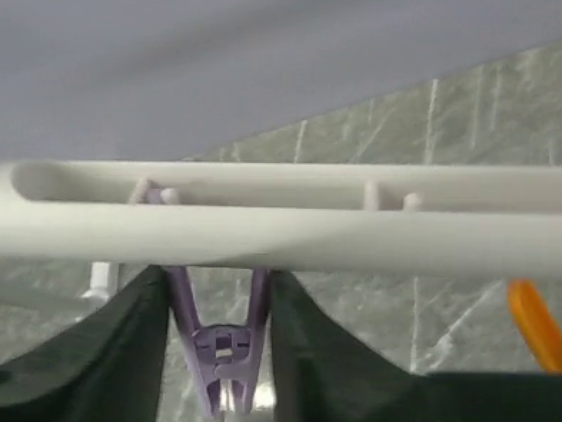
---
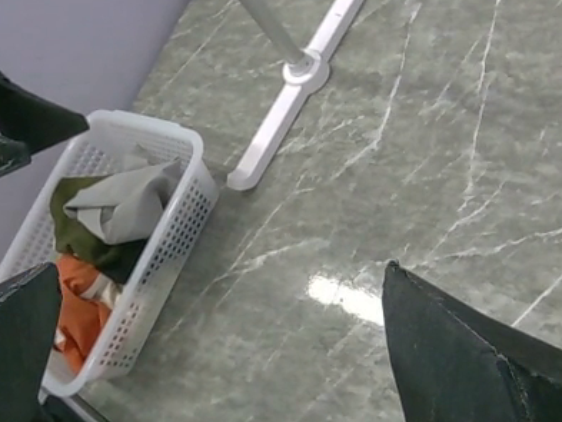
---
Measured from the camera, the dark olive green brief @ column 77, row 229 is 27.3 inches away.
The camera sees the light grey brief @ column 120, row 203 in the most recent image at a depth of 25.9 inches.
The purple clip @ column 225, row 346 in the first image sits 5.4 inches from the camera.
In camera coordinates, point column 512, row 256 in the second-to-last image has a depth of 4.1 inches.
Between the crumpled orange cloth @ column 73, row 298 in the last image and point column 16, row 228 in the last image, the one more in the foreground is the crumpled orange cloth @ column 73, row 298 in the last image.
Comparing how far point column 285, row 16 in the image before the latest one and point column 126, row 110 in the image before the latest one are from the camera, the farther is point column 126, row 110 in the image before the latest one.
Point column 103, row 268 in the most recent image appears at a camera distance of 26.6 inches.
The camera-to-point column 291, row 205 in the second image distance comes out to 27.5 inches.
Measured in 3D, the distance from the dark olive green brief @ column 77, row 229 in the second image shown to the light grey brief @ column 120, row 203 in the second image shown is 3.2 inches.
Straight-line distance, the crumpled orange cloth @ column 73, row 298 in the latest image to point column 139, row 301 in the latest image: 3.2 inches.
